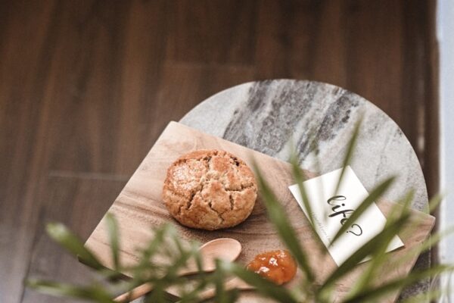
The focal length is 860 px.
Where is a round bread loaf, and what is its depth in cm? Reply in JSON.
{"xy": [209, 189], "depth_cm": 93.2}
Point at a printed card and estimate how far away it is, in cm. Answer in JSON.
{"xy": [341, 211], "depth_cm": 95.0}
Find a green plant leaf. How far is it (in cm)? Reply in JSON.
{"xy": [283, 225], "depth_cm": 65.0}
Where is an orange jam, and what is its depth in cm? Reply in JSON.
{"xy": [275, 266], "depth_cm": 90.2}
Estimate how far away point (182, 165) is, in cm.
96.0
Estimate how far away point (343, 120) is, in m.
1.03
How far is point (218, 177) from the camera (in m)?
0.94
